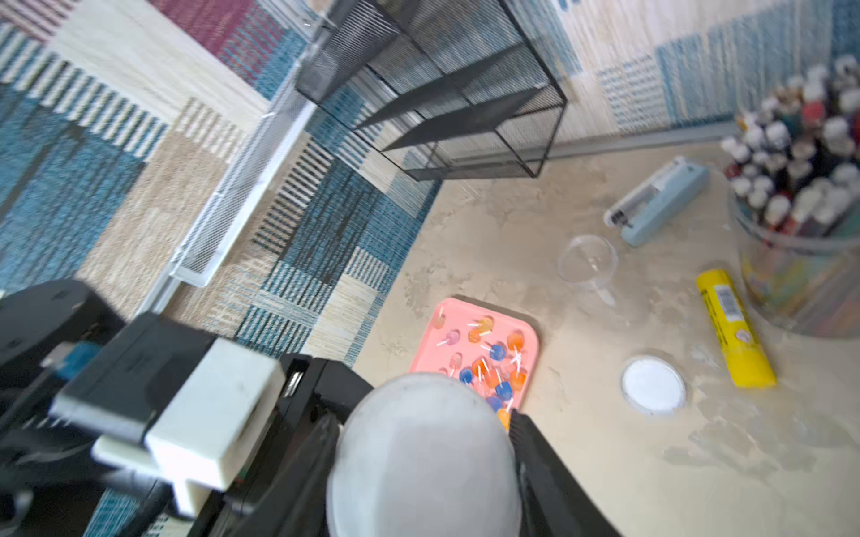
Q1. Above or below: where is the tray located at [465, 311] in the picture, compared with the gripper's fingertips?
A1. above

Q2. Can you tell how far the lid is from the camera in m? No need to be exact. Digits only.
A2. 0.08

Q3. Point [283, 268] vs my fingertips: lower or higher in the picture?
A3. higher

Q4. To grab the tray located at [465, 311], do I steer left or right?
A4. right

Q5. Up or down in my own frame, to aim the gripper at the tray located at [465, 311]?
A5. down

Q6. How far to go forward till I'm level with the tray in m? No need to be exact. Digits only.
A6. 0.38

